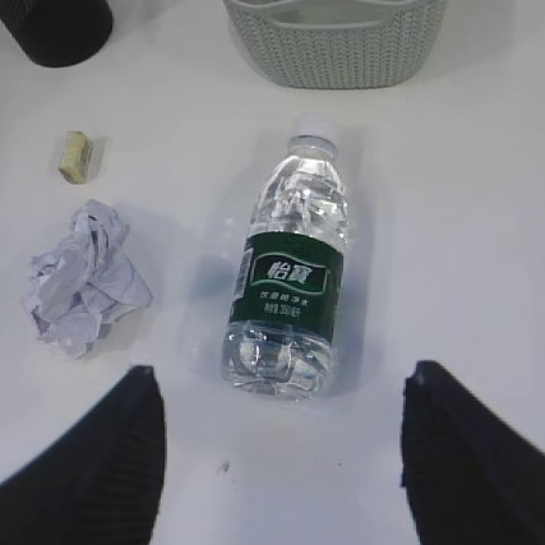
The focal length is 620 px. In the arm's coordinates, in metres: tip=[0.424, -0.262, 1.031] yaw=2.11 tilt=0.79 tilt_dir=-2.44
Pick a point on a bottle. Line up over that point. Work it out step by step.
Bottle: pixel (277, 354)
Spot straight below the gripper: (344, 446)
Offset right in the picture ~ -0.030 m
Offset up in the picture ~ 0.045 m
Picture right, in the arm's axes = (cos(yaw), sin(yaw)) = (cos(2.11), sin(2.11)) = (-0.513, 0.858)
Picture up, in the arm's axes = (-sin(yaw), cos(yaw)) = (-0.858, -0.513)
Move = offset right * picture right + offset up * picture up = -0.030 * (-0.513, 0.858) + 0.045 * (-0.858, -0.513) = (-0.023, -0.049) m
New position = tip + move = (0.424, -0.262) + (-0.023, -0.049) = (0.401, -0.311) m
Distance to move = sqrt((-0.023)**2 + (-0.049)**2) = 0.054 m
Lined up already (within 0.02 m)? 0.054 >= 0.02, so no
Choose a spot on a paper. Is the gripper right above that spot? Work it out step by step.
Paper: pixel (84, 283)
Spot straight below the gripper: (344, 446)
Offset right in the picture ~ -0.147 m
Offset up in the picture ~ 0.095 m
Picture right, in the arm's axes = (cos(yaw), sin(yaw)) = (cos(2.11), sin(2.11)) = (-0.513, 0.858)
Picture up, in the arm's axes = (-sin(yaw), cos(yaw)) = (-0.858, -0.513)
Move = offset right * picture right + offset up * picture up = -0.147 * (-0.513, 0.858) + 0.095 * (-0.858, -0.513) = (-0.006, -0.175) m
New position = tip + move = (0.424, -0.262) + (-0.006, -0.175) = (0.418, -0.437) m
Distance to move = sqrt((-0.006)**2 + (-0.175)**2) = 0.175 m
Lined up (within 0.02 m)? 0.175 >= 0.02, so no
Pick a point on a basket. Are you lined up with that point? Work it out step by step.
Basket: pixel (321, 28)
Spot straight below the gripper: (344, 446)
Offset right in the picture ~ 0.001 m
Offset up in the picture ~ 0.243 m
Picture right, in the arm's axes = (cos(yaw), sin(yaw)) = (cos(2.11), sin(2.11)) = (-0.513, 0.858)
Picture up, in the arm's axes = (-sin(yaw), cos(yaw)) = (-0.858, -0.513)
Move = offset right * picture right + offset up * picture up = 0.001 * (-0.513, 0.858) + 0.243 * (-0.858, -0.513) = (-0.209, -0.124) m
New position = tip + move = (0.424, -0.262) + (-0.209, -0.124) = (0.215, -0.386) m
Distance to move = sqrt((-0.209)**2 + (-0.124)**2) = 0.243 m
Lined up (within 0.02 m)? 0.243 >= 0.02, so no
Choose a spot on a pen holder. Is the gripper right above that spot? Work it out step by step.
Pen holder: pixel (54, 9)
Spot straight below the gripper: (344, 446)
Offset right in the picture ~ -0.198 m
Offset up in the picture ~ 0.315 m
Picture right, in the arm's axes = (cos(yaw), sin(yaw)) = (cos(2.11), sin(2.11)) = (-0.513, 0.858)
Picture up, in the arm's axes = (-sin(yaw), cos(yaw)) = (-0.858, -0.513)
Move = offset right * picture right + offset up * picture up = -0.198 * (-0.513, 0.858) + 0.315 * (-0.858, -0.513) = (-0.169, -0.331) m
New position = tip + move = (0.424, -0.262) + (-0.169, -0.331) = (0.255, -0.593) m
Distance to move = sqrt((-0.169)**2 + (-0.331)**2) = 0.372 m
Lined up (within 0.02 m)? 0.372 >= 0.02, so no
